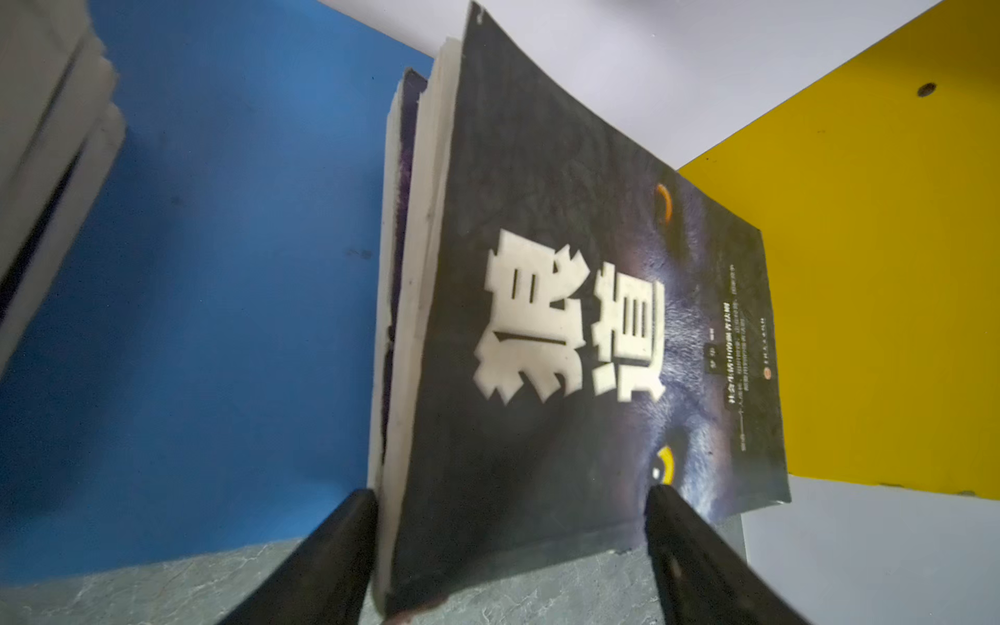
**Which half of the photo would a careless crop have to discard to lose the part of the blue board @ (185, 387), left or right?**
left

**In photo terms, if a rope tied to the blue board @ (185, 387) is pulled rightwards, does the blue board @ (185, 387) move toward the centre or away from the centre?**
toward the centre

